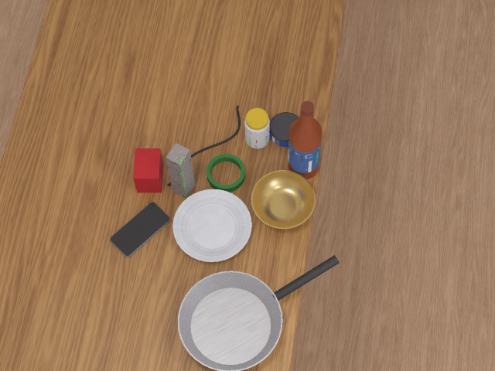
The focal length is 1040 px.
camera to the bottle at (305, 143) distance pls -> Its depth is about 2.40m.
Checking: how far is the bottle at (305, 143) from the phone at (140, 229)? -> I'd say 0.46m.
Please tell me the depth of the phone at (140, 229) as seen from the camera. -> The depth is 2.51m.
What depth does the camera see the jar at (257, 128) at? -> Close to 2.51m.
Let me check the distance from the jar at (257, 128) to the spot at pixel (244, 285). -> About 0.38m apart.
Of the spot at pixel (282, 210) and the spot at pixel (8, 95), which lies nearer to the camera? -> The spot at pixel (282, 210).
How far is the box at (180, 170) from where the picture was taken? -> 2.41m from the camera.
